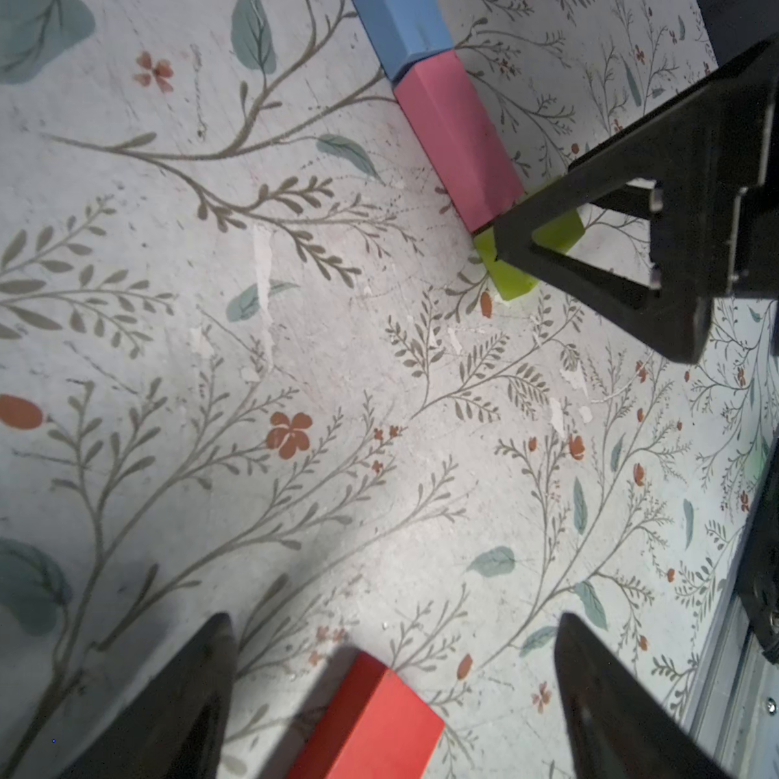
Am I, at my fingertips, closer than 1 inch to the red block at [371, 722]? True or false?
false

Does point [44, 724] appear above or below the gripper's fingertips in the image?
below

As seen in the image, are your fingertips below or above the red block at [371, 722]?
above

